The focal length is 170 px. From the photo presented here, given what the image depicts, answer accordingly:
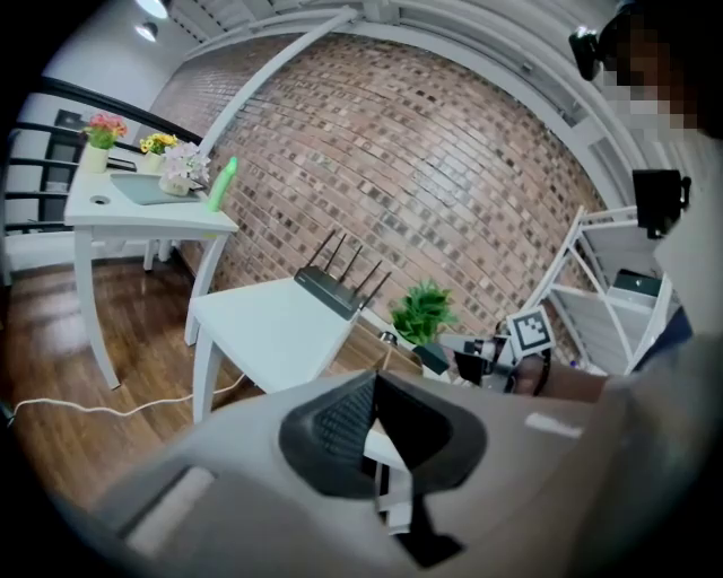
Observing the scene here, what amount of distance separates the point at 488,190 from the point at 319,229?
833mm

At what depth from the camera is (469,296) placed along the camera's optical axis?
0.728m

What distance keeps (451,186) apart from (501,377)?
777 millimetres

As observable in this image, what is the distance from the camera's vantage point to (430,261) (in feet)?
2.400

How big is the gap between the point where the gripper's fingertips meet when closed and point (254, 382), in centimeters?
24.8

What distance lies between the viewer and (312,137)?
700 millimetres

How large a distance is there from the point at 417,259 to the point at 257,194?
3.061 ft

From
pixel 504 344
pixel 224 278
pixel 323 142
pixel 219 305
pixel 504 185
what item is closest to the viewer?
pixel 504 344

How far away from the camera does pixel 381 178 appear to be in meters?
0.700

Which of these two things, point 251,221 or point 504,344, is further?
point 251,221

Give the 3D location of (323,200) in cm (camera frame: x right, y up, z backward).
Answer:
(-20.2, 42.4, -75.2)

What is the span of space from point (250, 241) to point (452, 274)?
3.531ft

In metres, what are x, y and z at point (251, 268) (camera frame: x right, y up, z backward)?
(-0.655, 0.117, -0.866)

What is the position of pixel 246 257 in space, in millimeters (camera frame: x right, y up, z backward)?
(-686, 177, -860)

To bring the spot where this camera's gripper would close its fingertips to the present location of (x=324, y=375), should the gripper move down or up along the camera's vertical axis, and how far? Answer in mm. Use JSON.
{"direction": "down", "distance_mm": 81}

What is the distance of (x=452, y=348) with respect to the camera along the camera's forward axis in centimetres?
26.3

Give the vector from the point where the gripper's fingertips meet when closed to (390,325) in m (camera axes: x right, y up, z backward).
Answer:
(0.109, -0.125, -0.689)

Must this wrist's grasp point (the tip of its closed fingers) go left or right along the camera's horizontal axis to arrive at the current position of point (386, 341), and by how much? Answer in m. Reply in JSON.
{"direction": "right", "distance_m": 0.042}

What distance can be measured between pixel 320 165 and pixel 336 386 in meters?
0.947

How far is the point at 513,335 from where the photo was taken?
0.636 feet

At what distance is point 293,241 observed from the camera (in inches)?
31.70

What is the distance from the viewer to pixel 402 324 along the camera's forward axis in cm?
50.3

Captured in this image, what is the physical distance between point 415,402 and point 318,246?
0.805m

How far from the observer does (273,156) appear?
743mm

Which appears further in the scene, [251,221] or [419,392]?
[251,221]

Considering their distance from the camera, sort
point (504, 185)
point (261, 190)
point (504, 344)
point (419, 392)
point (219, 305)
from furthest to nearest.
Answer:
point (261, 190), point (504, 185), point (219, 305), point (504, 344), point (419, 392)

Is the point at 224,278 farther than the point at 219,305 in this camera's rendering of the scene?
Yes
